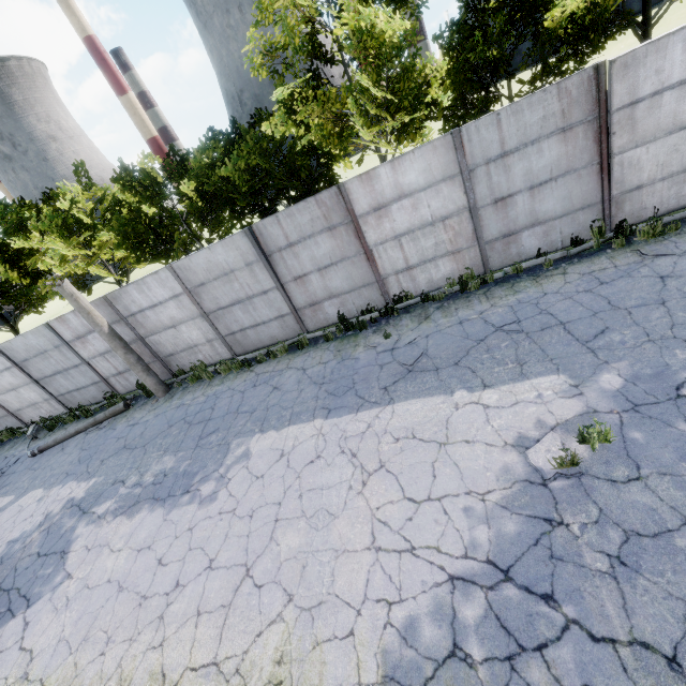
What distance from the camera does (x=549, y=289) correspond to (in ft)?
26.0

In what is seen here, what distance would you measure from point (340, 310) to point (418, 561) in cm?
747

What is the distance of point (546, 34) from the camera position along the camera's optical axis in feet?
38.1

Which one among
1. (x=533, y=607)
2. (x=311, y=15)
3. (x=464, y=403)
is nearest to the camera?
(x=533, y=607)

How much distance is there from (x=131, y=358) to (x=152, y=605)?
26.0 feet

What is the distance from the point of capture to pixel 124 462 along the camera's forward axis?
972cm

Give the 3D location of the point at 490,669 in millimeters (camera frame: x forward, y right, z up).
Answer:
(3459, 1486, -3291)

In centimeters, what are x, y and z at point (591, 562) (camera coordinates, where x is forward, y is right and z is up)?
(379, 274, -242)

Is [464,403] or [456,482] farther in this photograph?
[464,403]

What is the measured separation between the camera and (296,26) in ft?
31.8

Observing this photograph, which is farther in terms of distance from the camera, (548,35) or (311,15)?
(548,35)

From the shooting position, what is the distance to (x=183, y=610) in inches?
211

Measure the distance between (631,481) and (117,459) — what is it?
11840 millimetres

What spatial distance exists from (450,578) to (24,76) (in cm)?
11393

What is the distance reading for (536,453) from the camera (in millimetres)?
4965

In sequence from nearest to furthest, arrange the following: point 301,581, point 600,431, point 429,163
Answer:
point 600,431, point 301,581, point 429,163

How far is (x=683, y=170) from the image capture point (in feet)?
25.5

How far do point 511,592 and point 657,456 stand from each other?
254cm

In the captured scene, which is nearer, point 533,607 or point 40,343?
point 533,607

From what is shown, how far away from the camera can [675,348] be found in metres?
5.41

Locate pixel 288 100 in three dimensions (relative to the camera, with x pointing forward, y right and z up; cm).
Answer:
(974, -154, 690)

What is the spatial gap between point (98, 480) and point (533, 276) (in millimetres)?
12873

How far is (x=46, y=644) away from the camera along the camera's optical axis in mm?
5926
